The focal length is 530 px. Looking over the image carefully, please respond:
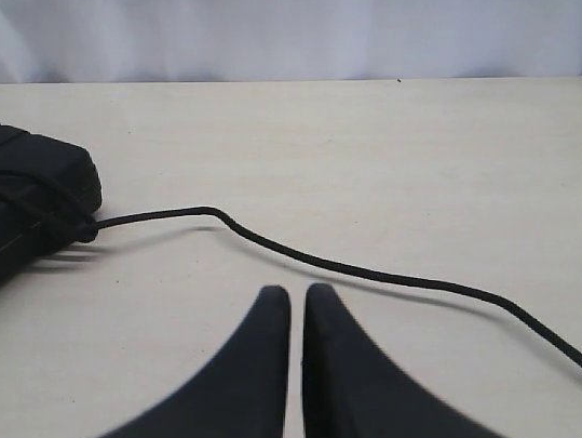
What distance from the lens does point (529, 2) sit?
654 mm

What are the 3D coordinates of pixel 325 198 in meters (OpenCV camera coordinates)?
(0.032, -0.019, 0.492)

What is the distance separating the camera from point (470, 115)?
2.064 ft

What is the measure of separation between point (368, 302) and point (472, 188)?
0.609 feet

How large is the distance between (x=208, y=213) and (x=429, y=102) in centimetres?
34.6

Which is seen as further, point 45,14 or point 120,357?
point 45,14

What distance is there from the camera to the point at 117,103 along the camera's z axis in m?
0.660

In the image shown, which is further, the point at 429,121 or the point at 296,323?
the point at 429,121

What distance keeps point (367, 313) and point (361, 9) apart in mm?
430

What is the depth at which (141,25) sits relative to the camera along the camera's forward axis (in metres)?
0.677

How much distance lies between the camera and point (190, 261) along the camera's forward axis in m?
0.424

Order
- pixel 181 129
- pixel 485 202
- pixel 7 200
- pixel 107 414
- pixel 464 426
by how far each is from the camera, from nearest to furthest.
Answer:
pixel 464 426 < pixel 107 414 < pixel 7 200 < pixel 485 202 < pixel 181 129

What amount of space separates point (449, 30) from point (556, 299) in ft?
1.345

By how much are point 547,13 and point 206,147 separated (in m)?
0.455

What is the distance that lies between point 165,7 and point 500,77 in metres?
0.449

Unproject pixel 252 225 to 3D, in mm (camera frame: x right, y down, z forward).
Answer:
(-34, 6, 460)

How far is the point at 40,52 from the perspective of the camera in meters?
0.700

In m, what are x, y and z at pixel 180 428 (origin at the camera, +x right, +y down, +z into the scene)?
(-0.013, 0.024, 0.062)

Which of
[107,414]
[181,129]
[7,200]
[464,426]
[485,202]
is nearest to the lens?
[464,426]

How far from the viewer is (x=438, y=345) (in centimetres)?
35.8

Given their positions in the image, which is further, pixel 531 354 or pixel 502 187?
pixel 502 187

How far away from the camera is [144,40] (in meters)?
0.689

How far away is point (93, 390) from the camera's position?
332mm
